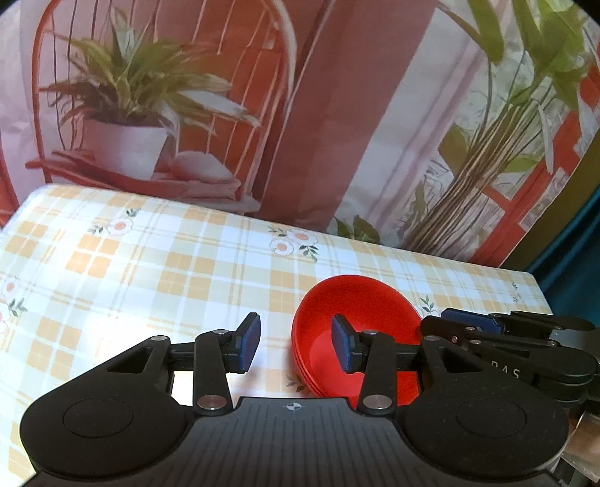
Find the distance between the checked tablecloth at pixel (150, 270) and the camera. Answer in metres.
0.223 m
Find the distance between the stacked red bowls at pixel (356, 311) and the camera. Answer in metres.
0.209 m
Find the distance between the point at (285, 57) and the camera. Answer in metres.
0.236 m
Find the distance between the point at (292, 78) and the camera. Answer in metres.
0.253 m
